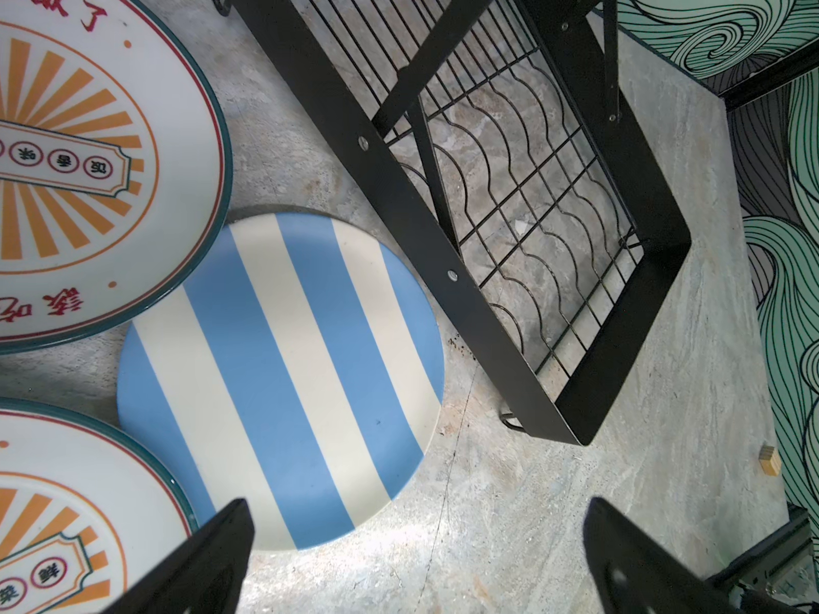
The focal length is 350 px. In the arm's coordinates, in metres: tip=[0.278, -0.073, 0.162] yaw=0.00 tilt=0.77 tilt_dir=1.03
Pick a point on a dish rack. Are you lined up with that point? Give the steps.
Dish rack: at (407, 207)
Where the gripper would land if lowered vertically: (311, 436)
Gap right in the image: about 0.043 m
Gap up in the image: about 0.135 m
Image right, in the arm's axes = (cos(yaw), sin(yaw)) = (cos(0.00), sin(0.00)) = (1.000, 0.000)
Image up, in the arm's axes = (-sin(yaw), cos(yaw)) = (0.000, 1.000)
Move = gap right * image right + gap up * image up = 0.043 * (1.000, 0.000) + 0.135 * (0.000, 1.000) = (0.043, 0.135) m
Goal = tip + move = (0.278, -0.073) + (0.043, 0.135) = (0.321, 0.062) m
Distance to move = sqrt(0.043^2 + 0.135^2) = 0.142 m
Lined up (within 0.02 m)? 0.142 >= 0.02, so no
